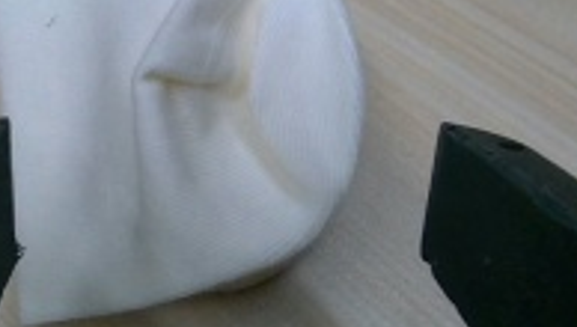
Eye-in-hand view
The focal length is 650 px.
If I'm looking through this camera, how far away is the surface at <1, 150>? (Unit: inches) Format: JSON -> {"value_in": 3.3}
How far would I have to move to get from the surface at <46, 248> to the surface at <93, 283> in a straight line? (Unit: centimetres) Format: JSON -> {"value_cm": 1.2}
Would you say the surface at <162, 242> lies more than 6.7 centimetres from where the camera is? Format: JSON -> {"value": true}
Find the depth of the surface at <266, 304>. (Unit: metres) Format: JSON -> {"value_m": 0.134}
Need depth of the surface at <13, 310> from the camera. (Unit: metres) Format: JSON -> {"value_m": 0.123}
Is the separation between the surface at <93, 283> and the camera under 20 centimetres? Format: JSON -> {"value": true}
